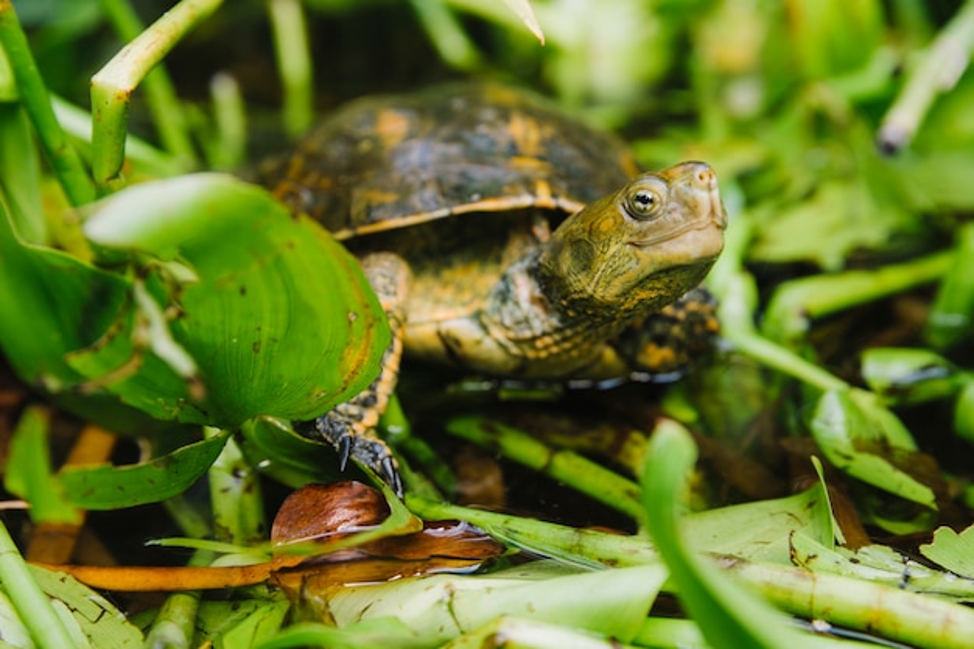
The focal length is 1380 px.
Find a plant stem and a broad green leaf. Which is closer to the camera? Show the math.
Plant stem: pixel (553, 463), depth ≈ 42.4 cm
Broad green leaf: pixel (234, 305), depth ≈ 33.0 cm
Comparison: 33.0 < 42.4
Closer: broad green leaf
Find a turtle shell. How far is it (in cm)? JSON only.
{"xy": [445, 159], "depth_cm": 46.5}
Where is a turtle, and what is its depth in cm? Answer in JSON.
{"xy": [506, 242], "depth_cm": 47.0}
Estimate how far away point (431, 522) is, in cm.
38.2
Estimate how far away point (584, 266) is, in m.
0.411
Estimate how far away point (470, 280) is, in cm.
46.7
